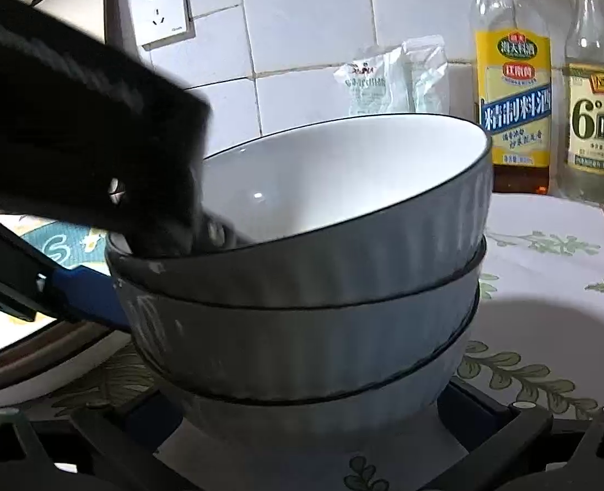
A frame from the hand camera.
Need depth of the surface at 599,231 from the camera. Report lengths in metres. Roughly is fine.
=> roughly 0.28 metres
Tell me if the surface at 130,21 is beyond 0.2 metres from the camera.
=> yep
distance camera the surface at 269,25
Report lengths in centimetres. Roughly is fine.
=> roughly 43 centimetres
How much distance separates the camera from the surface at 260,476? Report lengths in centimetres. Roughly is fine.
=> roughly 13 centimetres
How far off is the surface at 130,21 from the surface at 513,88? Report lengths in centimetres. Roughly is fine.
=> roughly 49 centimetres
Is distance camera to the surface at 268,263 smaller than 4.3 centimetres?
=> nope
